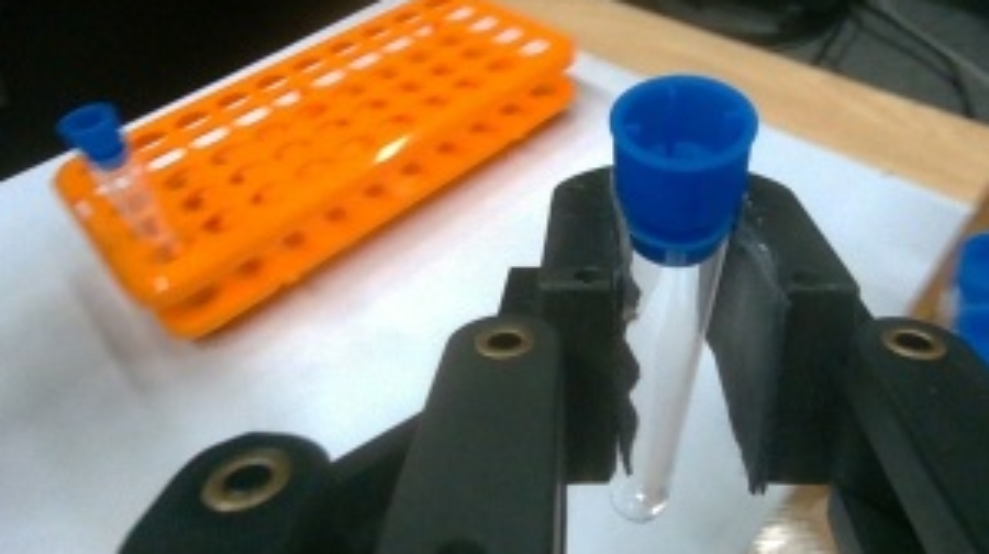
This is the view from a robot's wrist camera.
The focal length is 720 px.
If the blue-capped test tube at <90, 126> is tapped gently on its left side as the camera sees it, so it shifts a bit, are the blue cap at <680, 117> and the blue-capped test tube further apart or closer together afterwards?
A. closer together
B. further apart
A

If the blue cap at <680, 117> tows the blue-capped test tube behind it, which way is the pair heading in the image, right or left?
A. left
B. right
B

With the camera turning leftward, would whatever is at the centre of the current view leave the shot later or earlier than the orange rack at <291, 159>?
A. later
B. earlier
B

